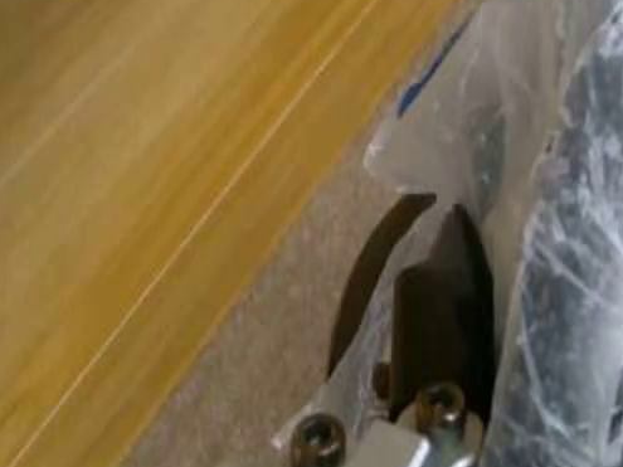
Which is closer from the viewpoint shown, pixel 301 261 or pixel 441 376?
pixel 441 376

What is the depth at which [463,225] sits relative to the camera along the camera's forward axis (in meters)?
0.130

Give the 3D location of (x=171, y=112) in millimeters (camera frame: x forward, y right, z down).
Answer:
(426, -88, -59)

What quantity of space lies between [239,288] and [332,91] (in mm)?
125

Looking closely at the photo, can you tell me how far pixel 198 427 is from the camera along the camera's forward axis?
42.8cm

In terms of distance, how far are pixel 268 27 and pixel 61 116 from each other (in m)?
0.142

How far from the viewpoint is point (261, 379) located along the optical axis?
1.424ft

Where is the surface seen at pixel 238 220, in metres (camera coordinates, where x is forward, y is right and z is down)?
(0.421, -0.046, -0.006)

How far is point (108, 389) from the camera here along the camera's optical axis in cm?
38.4

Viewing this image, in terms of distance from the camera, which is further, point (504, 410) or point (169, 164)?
point (169, 164)

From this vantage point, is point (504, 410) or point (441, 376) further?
point (441, 376)

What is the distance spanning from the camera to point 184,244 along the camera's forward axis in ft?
1.271

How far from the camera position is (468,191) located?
5.18 inches

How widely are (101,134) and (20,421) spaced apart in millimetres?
143

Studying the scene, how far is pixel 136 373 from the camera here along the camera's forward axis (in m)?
0.400

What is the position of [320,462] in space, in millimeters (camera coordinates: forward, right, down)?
(97, 2, 27)

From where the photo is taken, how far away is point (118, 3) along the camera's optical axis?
1.543 ft

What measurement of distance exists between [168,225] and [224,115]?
0.221ft

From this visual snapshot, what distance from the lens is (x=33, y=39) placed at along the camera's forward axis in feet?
1.531

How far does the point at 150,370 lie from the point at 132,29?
7.07 inches

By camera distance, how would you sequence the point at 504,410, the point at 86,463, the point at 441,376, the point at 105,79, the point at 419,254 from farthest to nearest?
the point at 105,79 > the point at 86,463 > the point at 419,254 > the point at 441,376 > the point at 504,410

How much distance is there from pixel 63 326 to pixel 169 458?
97 millimetres

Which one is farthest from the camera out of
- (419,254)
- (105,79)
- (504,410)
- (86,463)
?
(105,79)
